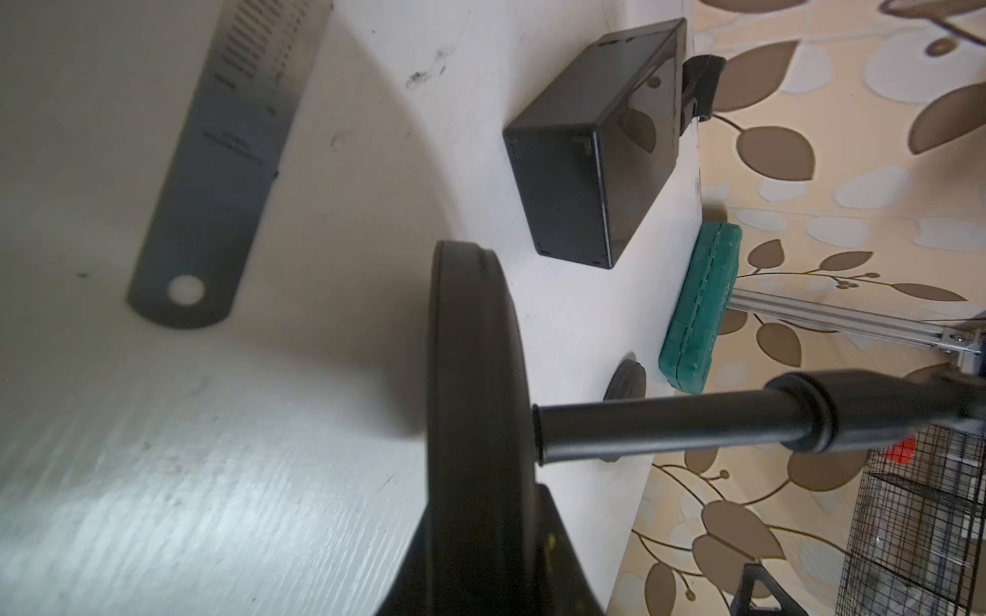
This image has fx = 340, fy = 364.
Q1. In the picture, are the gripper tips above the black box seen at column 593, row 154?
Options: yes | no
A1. no

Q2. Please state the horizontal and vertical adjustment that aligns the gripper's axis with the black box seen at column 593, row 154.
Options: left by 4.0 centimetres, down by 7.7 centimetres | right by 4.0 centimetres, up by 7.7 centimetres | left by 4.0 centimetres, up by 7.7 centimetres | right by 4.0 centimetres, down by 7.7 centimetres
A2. right by 4.0 centimetres, up by 7.7 centimetres

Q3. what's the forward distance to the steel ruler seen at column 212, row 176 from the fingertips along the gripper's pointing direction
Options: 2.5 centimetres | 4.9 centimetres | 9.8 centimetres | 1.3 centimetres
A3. 2.5 centimetres

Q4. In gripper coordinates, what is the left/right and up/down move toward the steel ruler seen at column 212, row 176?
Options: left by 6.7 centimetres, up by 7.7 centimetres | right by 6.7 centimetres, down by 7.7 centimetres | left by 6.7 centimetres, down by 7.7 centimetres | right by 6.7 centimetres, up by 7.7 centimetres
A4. left by 6.7 centimetres, up by 7.7 centimetres

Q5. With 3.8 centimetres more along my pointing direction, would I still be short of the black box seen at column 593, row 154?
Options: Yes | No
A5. Yes

